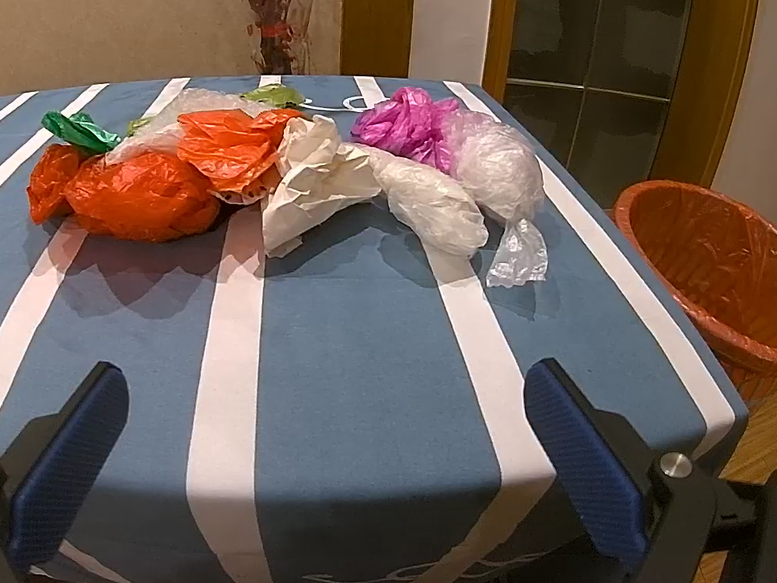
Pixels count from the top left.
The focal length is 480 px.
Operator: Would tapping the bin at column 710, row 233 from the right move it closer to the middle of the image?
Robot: Yes.
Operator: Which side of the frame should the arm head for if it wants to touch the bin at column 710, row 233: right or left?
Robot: Right.
